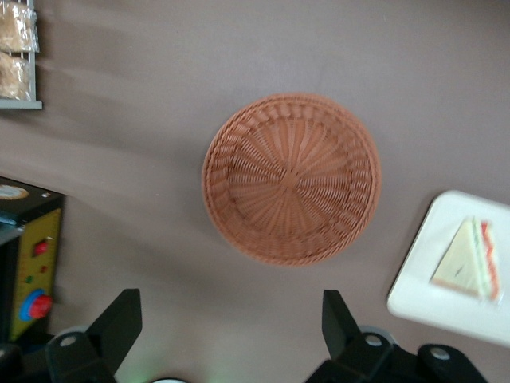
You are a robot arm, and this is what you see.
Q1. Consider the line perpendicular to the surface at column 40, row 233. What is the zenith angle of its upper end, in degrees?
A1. 88

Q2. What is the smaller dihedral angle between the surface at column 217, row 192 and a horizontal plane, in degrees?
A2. 59

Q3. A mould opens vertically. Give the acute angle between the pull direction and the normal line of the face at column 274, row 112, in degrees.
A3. 57

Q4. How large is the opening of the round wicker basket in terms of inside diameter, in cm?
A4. 27.3

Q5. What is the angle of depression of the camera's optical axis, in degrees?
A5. 75

